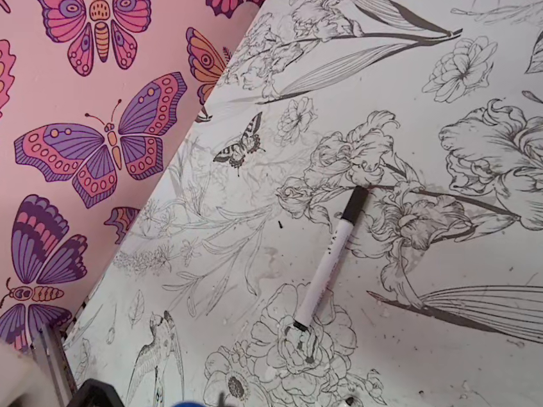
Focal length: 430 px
Operator: Compare the point at (420, 18) with the point at (343, 367): which one is closer to the camera?
Robot: The point at (343, 367).
Operator: Please tell me whether the point at (185, 329) or the point at (424, 262) is farther from the camera.
Robot: The point at (185, 329).
Operator: The point at (459, 19) farther than the point at (315, 377) by? A rough figure will do.
Robot: ~7 cm.
Operator: need distance the point at (343, 367) to the point at (459, 19)
A rough figure will do.
Robot: ~33 cm.
Operator: Say the depth of the point at (540, 45). A rough figure will do.
Robot: ~40 cm.
